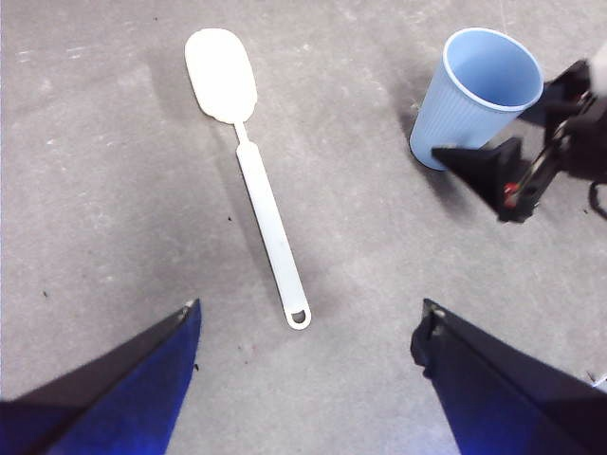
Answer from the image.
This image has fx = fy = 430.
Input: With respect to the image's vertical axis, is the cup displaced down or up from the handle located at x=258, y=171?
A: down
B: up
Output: B
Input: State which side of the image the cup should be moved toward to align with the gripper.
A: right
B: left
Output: B
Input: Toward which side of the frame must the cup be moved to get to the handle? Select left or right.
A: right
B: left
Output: B
